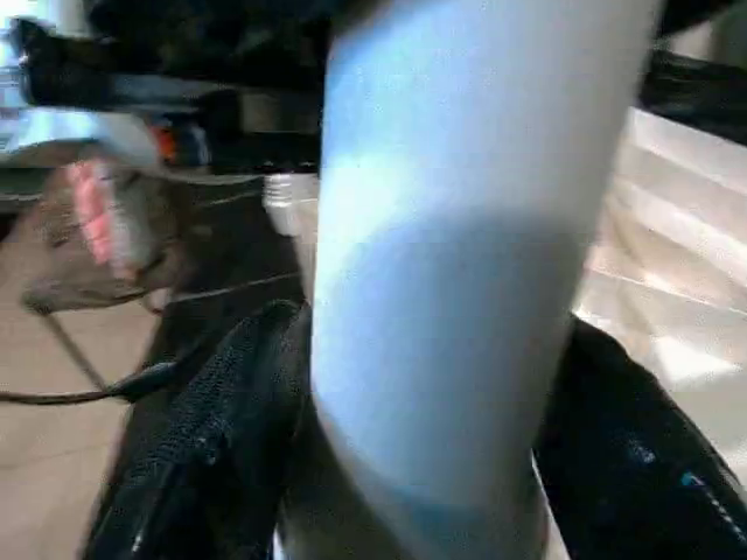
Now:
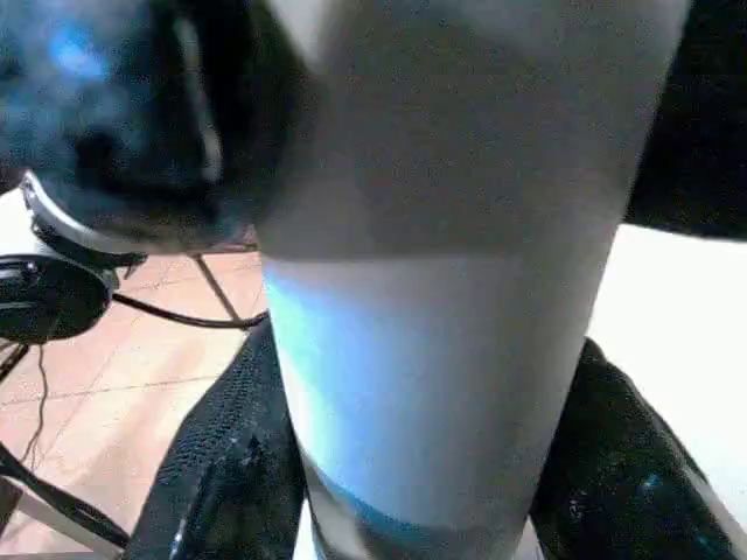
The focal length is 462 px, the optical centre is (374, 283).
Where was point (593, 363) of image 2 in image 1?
on the gripper
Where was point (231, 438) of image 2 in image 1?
on the gripper
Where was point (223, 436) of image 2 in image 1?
on the gripper
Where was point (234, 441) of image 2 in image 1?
on the gripper
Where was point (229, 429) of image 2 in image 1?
on the gripper
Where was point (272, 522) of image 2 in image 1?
on the gripper
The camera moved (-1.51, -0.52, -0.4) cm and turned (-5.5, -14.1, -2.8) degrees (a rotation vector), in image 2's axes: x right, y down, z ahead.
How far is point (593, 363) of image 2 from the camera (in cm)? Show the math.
Match in image 1: it moves with the camera, so can't triangulate
Estimated depth ≈ 7.7 cm
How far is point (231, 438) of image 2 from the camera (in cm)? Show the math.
Match in image 1: it moves with the camera, so can't triangulate
Estimated depth ≈ 6.1 cm
